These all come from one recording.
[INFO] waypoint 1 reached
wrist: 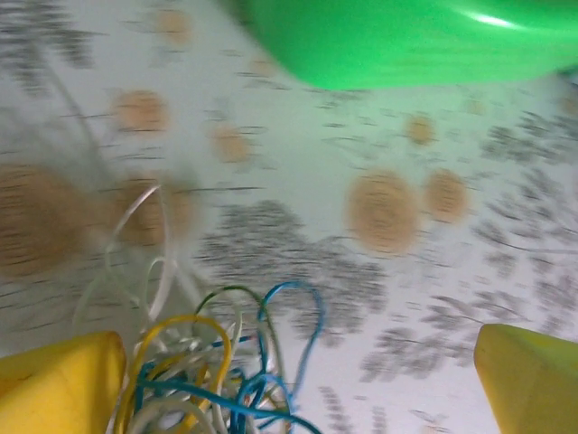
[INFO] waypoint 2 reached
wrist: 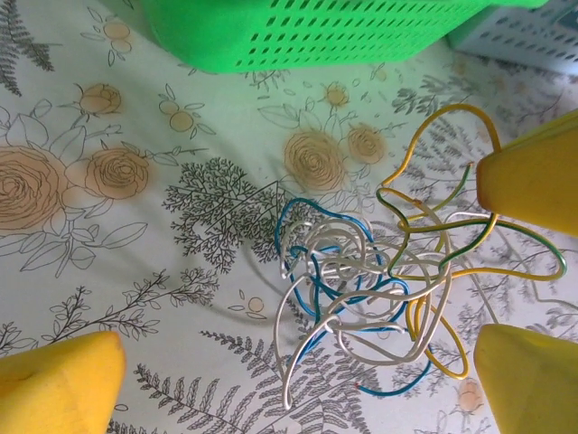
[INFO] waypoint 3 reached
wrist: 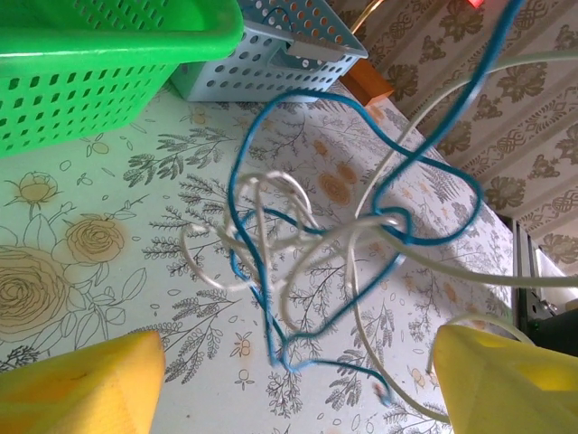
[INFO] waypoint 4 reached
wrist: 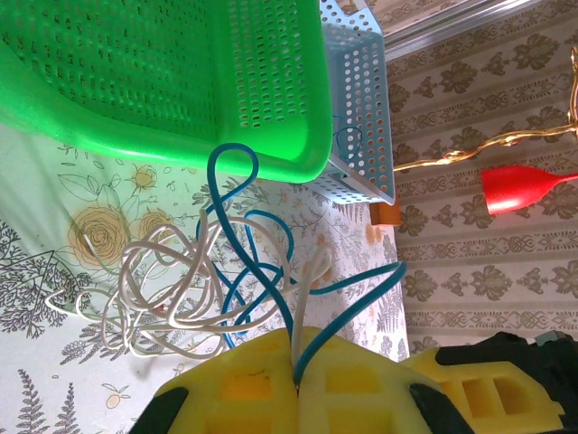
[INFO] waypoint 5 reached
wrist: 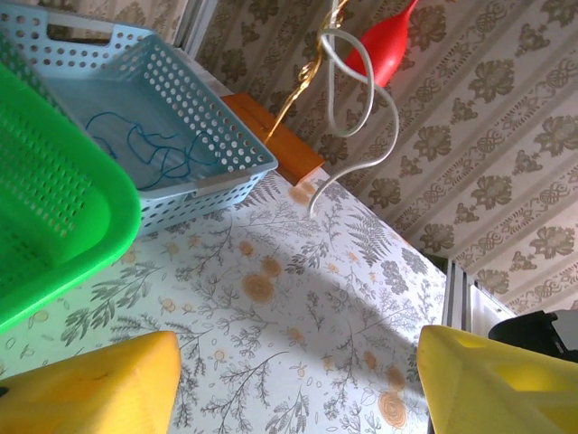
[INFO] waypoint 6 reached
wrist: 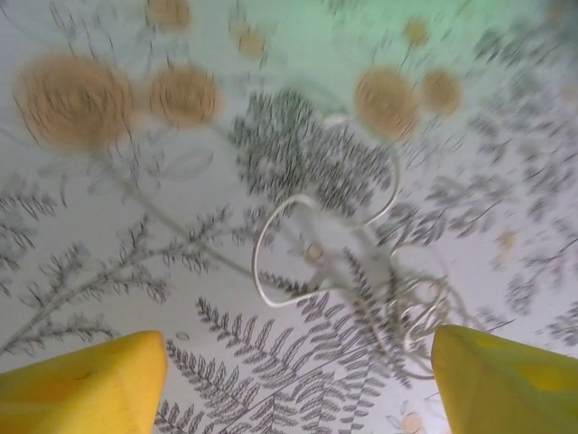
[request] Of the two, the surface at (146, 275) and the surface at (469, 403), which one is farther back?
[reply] the surface at (146, 275)
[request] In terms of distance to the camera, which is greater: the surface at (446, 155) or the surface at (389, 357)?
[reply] the surface at (446, 155)
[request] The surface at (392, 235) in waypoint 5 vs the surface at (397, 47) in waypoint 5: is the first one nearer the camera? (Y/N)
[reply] N
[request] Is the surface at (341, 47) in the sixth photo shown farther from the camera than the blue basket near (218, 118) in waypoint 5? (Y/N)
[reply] N
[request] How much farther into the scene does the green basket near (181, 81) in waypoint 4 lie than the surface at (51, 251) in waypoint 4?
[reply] 9.5 cm
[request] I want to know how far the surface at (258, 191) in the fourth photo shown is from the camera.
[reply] 37.1 cm
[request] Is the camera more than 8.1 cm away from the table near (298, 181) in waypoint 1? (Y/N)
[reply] Y
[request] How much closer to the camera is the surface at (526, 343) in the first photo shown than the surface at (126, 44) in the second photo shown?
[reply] 10.9 cm
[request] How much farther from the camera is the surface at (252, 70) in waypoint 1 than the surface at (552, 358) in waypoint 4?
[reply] 3.4 cm
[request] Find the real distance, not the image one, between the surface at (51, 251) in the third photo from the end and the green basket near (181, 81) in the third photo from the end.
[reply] 17.1 cm
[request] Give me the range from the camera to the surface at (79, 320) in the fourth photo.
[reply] 20.9 cm
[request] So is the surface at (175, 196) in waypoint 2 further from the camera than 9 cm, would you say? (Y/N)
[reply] Y
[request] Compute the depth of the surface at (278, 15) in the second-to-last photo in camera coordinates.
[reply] 67.7 cm
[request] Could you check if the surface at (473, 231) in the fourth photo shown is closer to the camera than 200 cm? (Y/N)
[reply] Y
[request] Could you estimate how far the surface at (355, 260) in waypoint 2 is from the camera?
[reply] 18.6 cm
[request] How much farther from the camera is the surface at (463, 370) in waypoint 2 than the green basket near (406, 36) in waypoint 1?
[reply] 9.1 cm
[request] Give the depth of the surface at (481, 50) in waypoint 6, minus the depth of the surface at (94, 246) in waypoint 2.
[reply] 7.2 cm
